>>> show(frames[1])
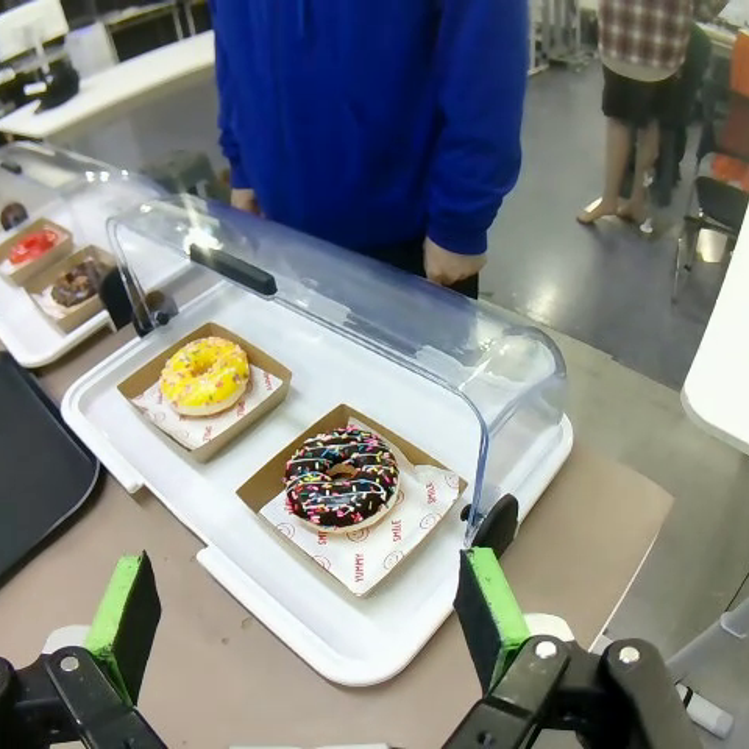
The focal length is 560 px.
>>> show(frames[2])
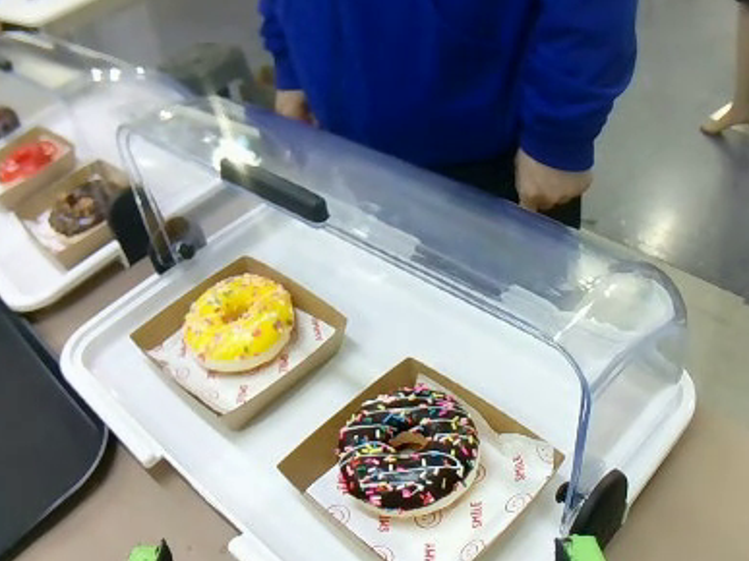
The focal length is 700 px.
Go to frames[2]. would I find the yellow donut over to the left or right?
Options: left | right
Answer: left
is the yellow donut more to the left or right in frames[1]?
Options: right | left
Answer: left
